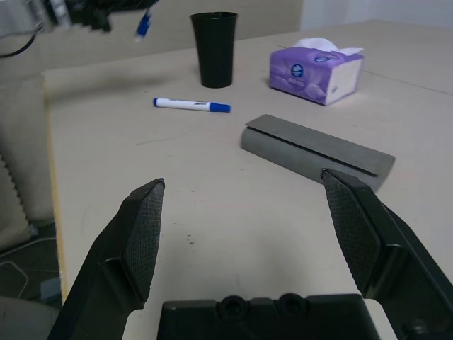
Prompt: will need to grip the purple tissue box, how wide is it
(in inches)
Response: 3.1

